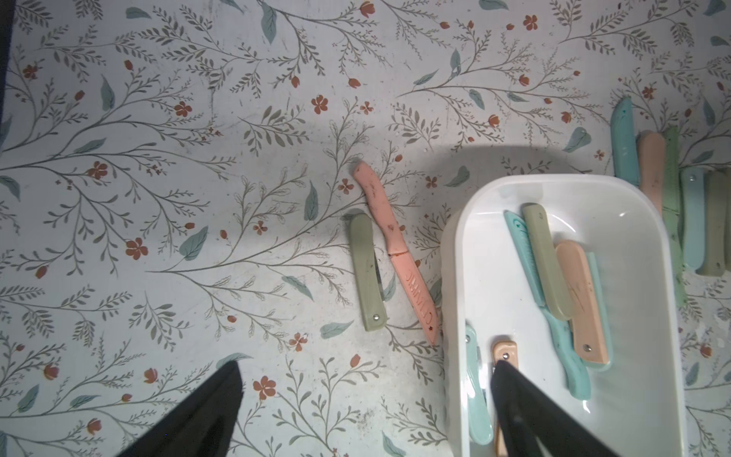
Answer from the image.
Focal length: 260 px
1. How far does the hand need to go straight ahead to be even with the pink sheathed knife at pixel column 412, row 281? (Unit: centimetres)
Around 12.9 cm to go.
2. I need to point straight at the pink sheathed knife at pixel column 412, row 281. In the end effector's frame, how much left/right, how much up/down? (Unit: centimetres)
It's 4.4 cm right and 6.2 cm down in the gripper's frame.
